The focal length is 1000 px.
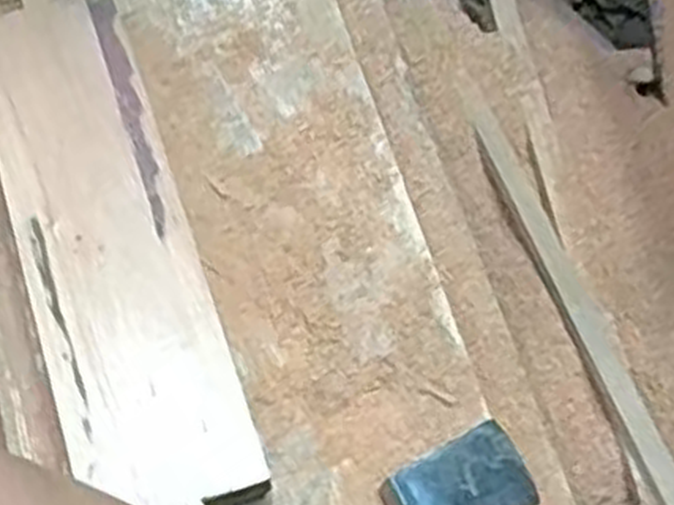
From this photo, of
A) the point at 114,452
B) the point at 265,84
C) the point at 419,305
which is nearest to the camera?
the point at 114,452

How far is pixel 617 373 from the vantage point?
911 mm

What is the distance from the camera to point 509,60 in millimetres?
1040

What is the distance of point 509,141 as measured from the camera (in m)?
0.995

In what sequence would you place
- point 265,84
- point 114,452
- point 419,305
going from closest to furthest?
point 114,452
point 419,305
point 265,84

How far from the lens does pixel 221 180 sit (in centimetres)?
87.4

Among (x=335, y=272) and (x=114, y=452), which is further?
(x=335, y=272)

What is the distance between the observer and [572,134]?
1012 millimetres

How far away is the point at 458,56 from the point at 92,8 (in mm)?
360

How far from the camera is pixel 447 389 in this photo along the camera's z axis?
80.6 centimetres

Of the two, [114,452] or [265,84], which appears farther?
[265,84]

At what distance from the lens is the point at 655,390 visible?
3.002 feet

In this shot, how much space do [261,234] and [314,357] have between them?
0.119m

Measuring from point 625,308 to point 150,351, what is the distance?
1.450ft

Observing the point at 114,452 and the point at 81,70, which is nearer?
the point at 114,452

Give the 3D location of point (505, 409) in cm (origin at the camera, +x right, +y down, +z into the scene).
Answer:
(13.8, 12.9, 82.2)

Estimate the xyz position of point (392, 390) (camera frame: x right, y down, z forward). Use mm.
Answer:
(44, 111, 802)

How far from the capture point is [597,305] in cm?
92.8

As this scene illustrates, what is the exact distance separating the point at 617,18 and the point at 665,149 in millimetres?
863

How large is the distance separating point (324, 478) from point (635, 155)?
472 millimetres

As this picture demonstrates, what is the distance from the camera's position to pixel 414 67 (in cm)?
97.8

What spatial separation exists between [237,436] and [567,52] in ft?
1.896

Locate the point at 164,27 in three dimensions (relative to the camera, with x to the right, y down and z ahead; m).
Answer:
(-0.161, -0.210, 0.935)
